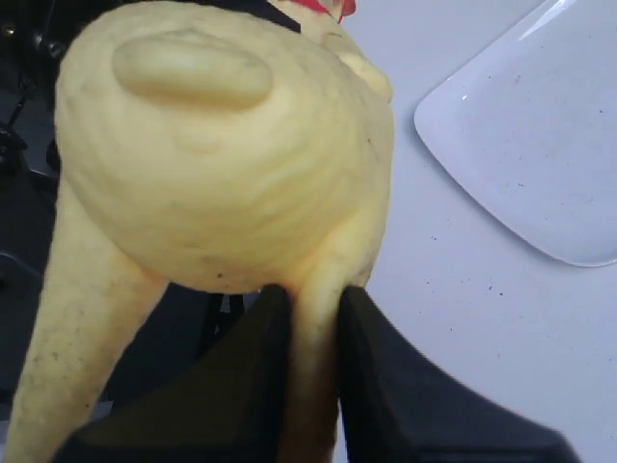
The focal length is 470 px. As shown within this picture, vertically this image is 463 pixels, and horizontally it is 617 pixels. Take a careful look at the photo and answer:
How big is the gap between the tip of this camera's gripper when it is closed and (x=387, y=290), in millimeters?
318

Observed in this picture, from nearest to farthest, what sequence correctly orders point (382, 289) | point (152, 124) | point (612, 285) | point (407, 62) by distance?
point (152, 124), point (612, 285), point (382, 289), point (407, 62)

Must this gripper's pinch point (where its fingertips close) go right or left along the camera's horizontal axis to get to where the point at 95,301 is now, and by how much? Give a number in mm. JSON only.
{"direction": "left", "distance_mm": 49}

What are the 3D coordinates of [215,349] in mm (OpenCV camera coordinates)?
(-16, 24, 84)

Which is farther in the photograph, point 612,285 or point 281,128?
point 612,285

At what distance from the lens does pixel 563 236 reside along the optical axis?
38.9 cm

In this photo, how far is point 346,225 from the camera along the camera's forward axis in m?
0.113

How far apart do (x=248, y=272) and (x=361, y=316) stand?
0.090 feet

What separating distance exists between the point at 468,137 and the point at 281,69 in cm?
39.9

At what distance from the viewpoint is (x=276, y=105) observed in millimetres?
93

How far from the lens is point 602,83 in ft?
1.407

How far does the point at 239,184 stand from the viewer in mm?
93

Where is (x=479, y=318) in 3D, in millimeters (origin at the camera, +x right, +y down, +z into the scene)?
(140, 87, 388)

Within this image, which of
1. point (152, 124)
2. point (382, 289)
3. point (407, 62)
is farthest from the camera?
point (407, 62)

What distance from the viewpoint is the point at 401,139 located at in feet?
1.610

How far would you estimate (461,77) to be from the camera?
490mm

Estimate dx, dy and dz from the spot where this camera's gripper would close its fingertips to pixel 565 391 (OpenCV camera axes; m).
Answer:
(0.184, 0.095, 0.224)

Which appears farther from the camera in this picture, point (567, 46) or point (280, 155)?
point (567, 46)

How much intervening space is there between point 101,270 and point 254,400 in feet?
0.185

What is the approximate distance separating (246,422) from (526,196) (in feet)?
1.342

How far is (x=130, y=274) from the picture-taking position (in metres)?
0.107

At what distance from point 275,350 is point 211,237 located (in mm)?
27

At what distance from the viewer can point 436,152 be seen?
463mm

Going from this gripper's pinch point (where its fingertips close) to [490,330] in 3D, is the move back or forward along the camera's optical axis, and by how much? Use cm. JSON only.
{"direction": "forward", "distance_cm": 26.1}

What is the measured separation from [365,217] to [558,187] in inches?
13.87

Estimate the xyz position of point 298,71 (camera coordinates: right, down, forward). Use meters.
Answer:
(-0.002, -0.029, 0.098)

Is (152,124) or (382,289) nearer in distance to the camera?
(152,124)
